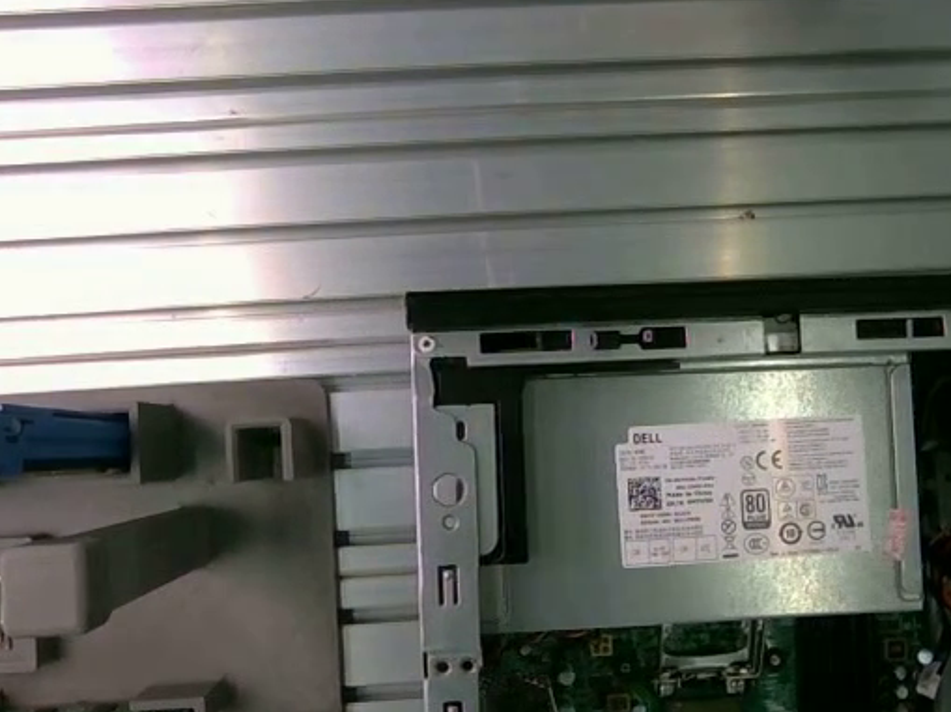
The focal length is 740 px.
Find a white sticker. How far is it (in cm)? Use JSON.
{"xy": [714, 492], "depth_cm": 22.4}
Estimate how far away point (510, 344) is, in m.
0.215
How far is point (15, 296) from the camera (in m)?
0.380
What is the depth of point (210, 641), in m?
0.370
